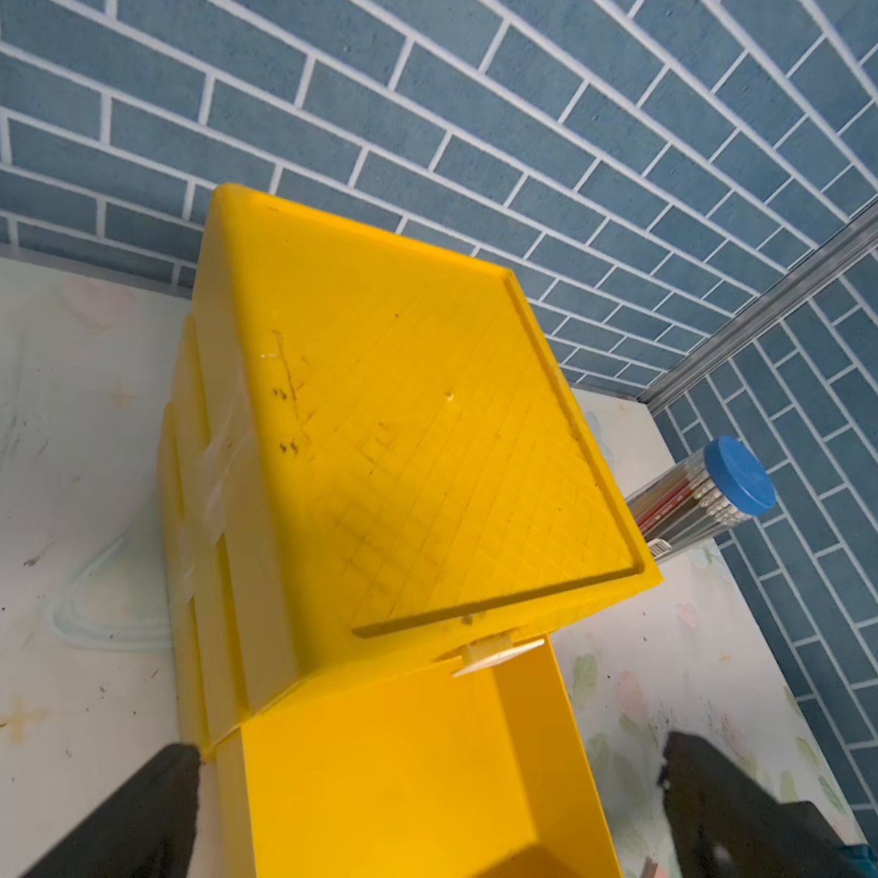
How far ahead, along the approach direction, is the blue cap at [741, 477] from the gripper fingers? Use m. Just the number.
0.296
Quick one: lateral offset from the jaws to the blue cap at [741, 477]? Use m. Just the number. Positive means right.
0.254
